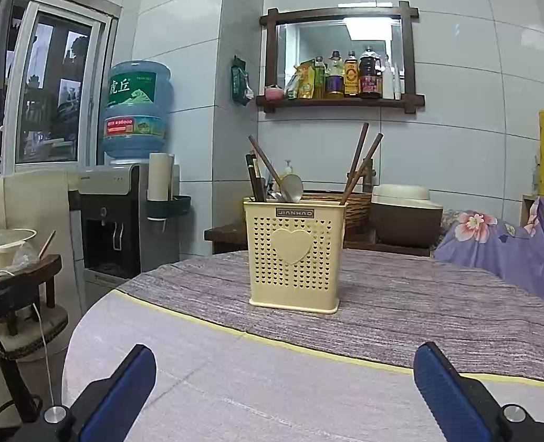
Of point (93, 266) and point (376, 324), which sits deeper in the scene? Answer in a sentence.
I think point (93, 266).
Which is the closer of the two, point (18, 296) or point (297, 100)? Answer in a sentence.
It's point (18, 296).
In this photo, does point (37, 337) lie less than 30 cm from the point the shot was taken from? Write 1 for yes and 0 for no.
0
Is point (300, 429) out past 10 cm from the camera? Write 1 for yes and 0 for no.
1
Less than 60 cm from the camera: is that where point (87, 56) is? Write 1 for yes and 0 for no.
0
